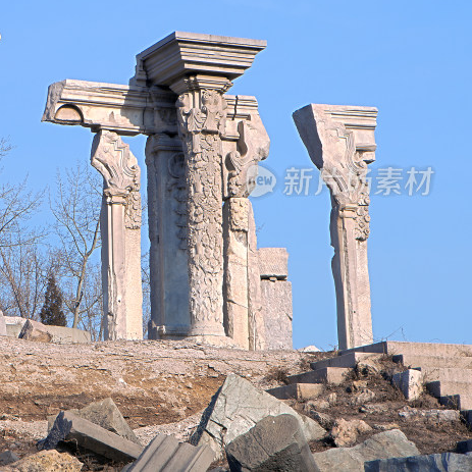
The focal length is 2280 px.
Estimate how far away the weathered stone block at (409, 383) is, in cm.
2156.4
